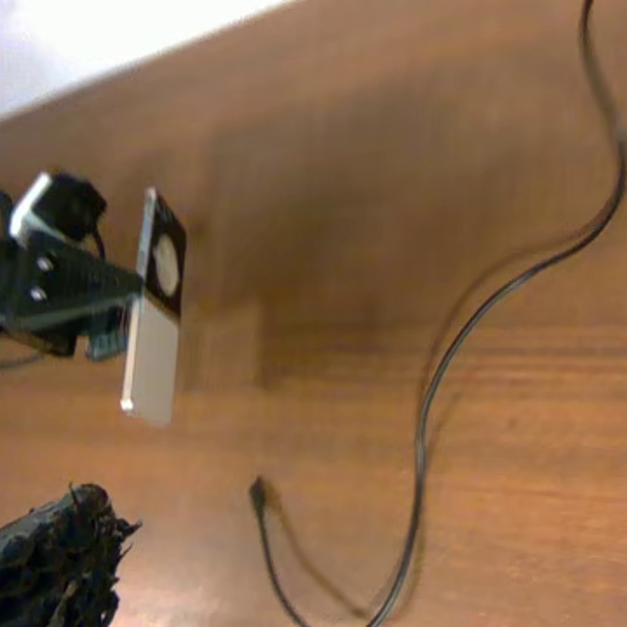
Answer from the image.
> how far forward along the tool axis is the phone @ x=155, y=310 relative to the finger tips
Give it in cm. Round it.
30 centimetres.
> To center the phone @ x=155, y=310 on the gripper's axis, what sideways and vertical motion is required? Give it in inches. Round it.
7 inches left, 4 inches down.
